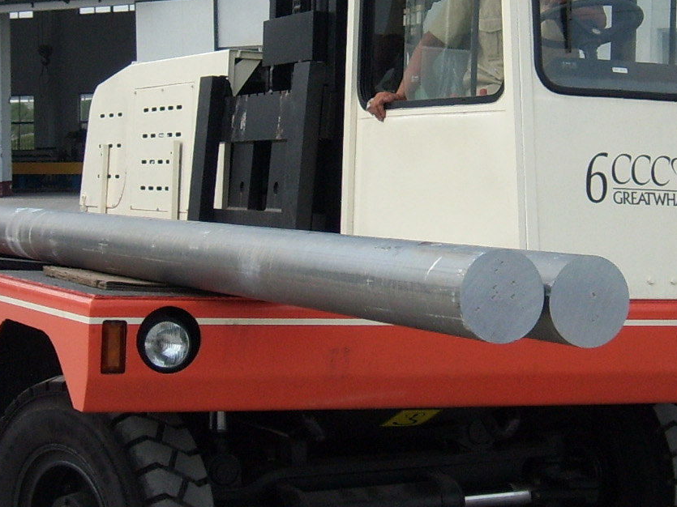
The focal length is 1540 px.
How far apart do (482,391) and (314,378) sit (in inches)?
19.2

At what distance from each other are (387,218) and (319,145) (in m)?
0.45

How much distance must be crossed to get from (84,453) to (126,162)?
7.99 ft

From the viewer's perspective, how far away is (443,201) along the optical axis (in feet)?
14.8

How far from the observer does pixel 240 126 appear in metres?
5.53

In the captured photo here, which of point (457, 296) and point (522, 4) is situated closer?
point (457, 296)

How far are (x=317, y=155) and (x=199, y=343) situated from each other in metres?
1.08

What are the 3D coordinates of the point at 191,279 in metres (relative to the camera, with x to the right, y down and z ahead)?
(-0.39, 0.07, 4.09)

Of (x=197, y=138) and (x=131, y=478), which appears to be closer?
(x=131, y=478)

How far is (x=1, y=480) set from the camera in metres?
4.68

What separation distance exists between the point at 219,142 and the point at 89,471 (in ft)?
5.64

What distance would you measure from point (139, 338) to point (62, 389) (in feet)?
1.82

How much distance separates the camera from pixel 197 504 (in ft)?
13.9

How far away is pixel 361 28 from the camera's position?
4.81m

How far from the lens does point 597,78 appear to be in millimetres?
4472

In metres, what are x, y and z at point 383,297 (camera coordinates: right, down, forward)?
(0.10, 0.10, 3.46)

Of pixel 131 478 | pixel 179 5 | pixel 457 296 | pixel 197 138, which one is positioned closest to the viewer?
pixel 457 296

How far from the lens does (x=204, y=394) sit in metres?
4.11

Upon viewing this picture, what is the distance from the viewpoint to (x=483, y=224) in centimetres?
438

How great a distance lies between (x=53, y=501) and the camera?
4677 millimetres

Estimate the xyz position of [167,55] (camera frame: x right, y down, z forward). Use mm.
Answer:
(-3594, -4163, 32283)

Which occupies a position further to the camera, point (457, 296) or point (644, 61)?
point (644, 61)

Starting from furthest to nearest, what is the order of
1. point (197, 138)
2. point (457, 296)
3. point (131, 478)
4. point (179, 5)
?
point (179, 5) → point (197, 138) → point (131, 478) → point (457, 296)
